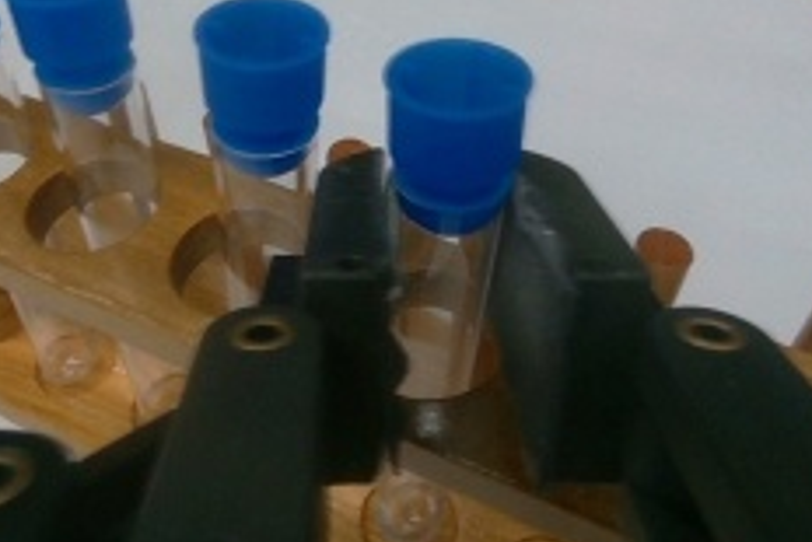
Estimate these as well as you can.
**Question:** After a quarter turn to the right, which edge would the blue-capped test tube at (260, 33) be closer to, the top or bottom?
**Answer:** top

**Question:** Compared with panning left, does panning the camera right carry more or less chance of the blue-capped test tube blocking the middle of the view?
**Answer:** less

